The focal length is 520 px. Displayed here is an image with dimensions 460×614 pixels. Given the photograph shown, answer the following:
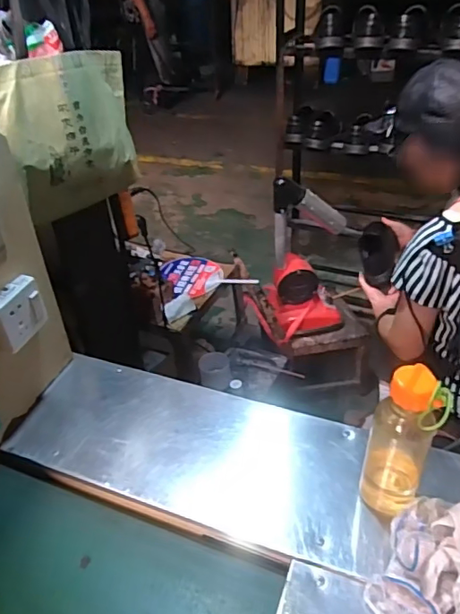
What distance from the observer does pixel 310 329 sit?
66.20 inches

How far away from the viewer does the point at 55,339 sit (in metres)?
0.89

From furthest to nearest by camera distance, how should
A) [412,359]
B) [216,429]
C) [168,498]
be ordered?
[412,359] > [216,429] > [168,498]

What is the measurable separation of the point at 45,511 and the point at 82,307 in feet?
1.53

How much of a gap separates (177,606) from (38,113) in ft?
2.34

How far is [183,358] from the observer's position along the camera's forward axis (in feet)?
5.00

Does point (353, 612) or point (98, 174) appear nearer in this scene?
point (353, 612)

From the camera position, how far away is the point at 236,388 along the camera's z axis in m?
1.48

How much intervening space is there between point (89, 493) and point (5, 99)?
59.0cm

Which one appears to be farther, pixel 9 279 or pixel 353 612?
pixel 9 279

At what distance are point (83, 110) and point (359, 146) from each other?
45.78 inches

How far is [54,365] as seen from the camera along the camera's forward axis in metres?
0.91

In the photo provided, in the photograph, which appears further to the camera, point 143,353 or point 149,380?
point 143,353

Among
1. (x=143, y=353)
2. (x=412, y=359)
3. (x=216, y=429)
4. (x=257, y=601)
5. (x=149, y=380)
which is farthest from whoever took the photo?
(x=143, y=353)

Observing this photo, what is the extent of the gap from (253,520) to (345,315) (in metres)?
1.16

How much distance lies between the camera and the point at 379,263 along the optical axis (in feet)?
5.00

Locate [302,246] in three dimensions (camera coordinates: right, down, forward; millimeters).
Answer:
(385, -323, 2802)

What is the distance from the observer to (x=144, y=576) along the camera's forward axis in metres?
0.68

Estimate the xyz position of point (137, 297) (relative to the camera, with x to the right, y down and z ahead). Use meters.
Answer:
(-0.266, -0.028, 1.488)

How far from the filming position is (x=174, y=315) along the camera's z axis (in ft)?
4.78

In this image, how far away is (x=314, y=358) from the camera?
1941mm

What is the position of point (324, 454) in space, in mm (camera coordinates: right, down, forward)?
(139, 218, 781)

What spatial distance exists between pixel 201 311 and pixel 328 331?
0.44 metres
